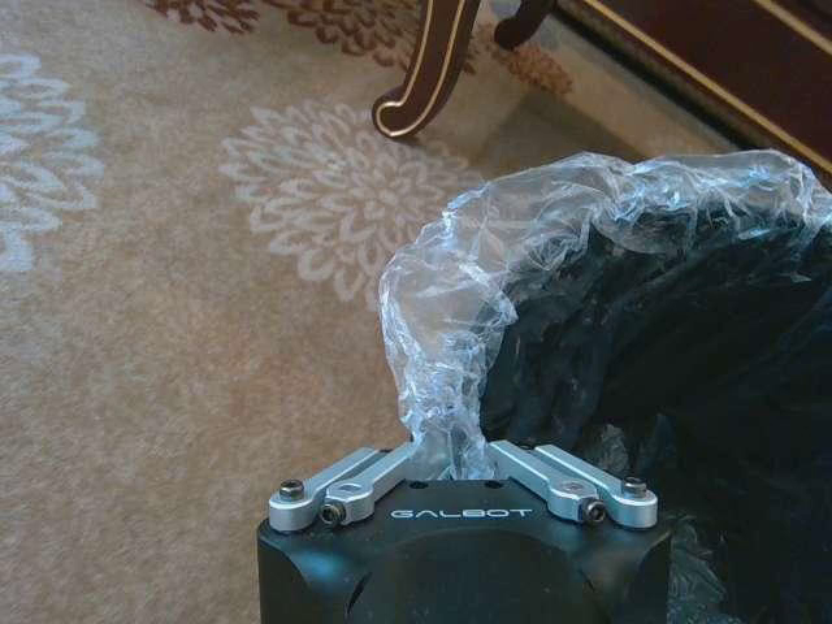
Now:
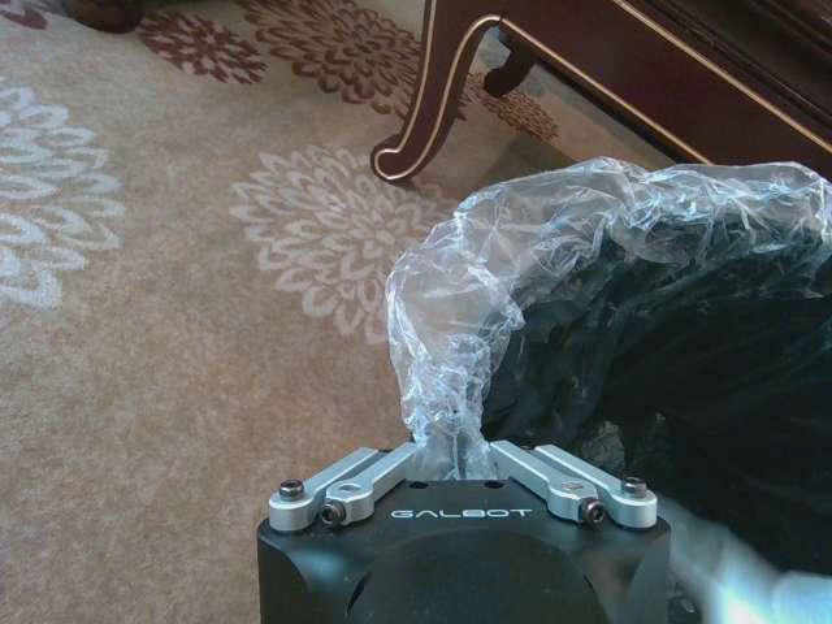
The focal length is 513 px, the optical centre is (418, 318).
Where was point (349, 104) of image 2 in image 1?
[349, 56]
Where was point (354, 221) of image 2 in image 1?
[354, 180]
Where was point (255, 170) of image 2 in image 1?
[247, 126]
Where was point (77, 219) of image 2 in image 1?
[49, 176]
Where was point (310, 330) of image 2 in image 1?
[306, 296]
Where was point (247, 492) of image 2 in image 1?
[237, 470]
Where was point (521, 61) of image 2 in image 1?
[534, 12]
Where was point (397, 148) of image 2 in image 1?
[399, 104]
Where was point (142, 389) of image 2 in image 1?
[121, 360]
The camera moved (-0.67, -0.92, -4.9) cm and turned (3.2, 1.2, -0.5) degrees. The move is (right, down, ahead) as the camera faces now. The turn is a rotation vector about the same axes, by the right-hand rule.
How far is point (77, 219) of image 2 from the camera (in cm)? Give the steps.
Match in image 1: (49, 176)
Lens distortion: small
Corrected for the turn = (49, 176) rotated by (-3.2, -1.2, 0.5) degrees = (39, 201)
Shift in x = 39 − 77 = -38 px
Pixels from centre = 39 − 418 = -379 px
Depth = (focal length × move right − pixels from centre × move ahead) ÷ shift = (513 × (-0.67) − (-379) × (-4.9)) ÷ (-38) = (-343.71 − 1857.1) ÷ (-38) = -2200.81 ÷ (-38) = 57.9 cm
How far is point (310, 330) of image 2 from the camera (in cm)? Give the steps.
Match in image 1: (306, 296)
Lens distortion: small
Corrected for the turn = (306, 296) rotated by (-3.2, -1.2, 0.5) degrees = (295, 324)
Shift in x = 295 − 310 = -15 px
Pixels from centre = 295 − 418 = -123 px
Depth = (focal length × move right − pixels from centre × move ahead) ÷ shift = (513 × (-0.67) − (-123) × (-4.9)) ÷ (-15) = (-343.71 − 602.7) ÷ (-15) = -946.41 ÷ (-15) = 63.1 cm
